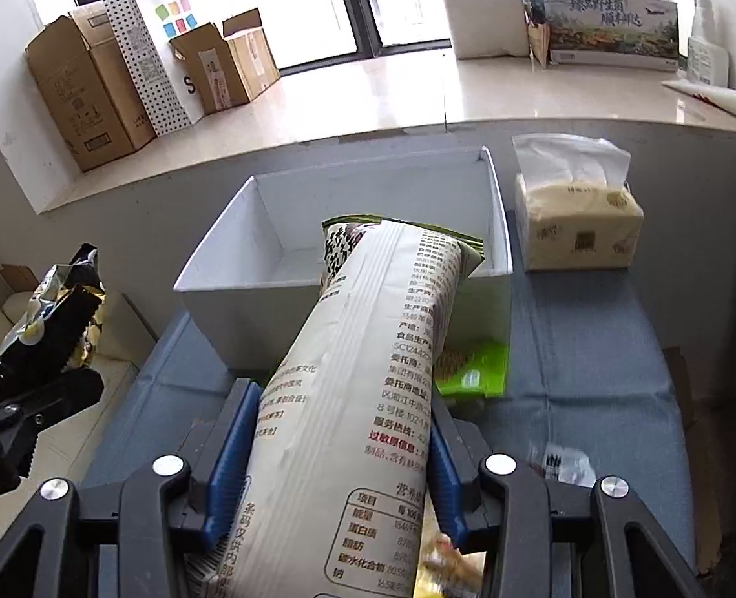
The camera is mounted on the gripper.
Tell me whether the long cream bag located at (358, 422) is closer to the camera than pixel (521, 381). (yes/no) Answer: yes
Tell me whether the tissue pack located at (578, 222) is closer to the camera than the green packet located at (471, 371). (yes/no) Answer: no
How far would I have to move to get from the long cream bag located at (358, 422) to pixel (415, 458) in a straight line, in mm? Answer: 16 millimeters
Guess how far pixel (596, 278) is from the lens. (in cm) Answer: 39 centimeters
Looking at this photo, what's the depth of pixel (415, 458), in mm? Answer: 86 millimeters
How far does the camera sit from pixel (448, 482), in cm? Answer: 7 centimeters
